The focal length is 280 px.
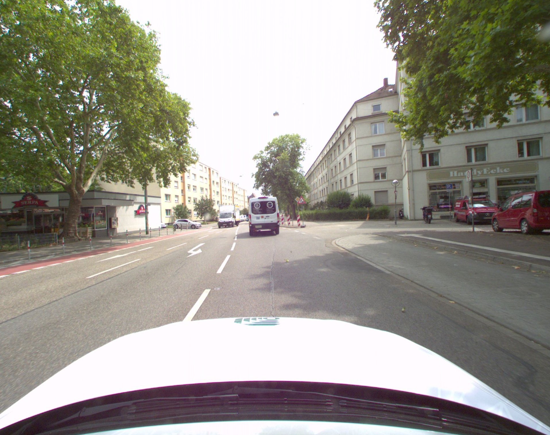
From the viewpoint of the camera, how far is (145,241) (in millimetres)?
19590

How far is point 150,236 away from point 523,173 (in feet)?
108

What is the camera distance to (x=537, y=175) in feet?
82.2

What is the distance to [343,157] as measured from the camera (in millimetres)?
46601

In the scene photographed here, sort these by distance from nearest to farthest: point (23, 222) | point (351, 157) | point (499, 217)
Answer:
point (499, 217)
point (23, 222)
point (351, 157)

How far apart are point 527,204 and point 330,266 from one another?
992cm

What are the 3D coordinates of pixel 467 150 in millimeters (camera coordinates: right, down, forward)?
(17331, -5990, 26707)

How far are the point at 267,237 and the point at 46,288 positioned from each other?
1147 centimetres

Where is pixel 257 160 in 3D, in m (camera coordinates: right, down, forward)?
(-3.72, -10.86, 53.92)

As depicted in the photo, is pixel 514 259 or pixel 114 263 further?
pixel 114 263

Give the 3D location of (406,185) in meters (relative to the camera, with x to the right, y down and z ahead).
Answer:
(14.20, -3.51, 31.68)

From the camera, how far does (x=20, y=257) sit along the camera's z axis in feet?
42.3

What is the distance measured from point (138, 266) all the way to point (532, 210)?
589 inches

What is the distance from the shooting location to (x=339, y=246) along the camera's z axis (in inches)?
463

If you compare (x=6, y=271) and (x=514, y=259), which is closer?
(x=514, y=259)

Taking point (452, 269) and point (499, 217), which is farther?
point (499, 217)

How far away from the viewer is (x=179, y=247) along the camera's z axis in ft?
44.0

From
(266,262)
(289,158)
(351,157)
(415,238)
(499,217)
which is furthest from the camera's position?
(289,158)

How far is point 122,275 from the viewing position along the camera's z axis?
708cm

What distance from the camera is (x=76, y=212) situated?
795 inches

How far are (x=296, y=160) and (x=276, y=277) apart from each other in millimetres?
51999

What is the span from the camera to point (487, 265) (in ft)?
24.4

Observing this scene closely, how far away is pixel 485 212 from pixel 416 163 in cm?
880
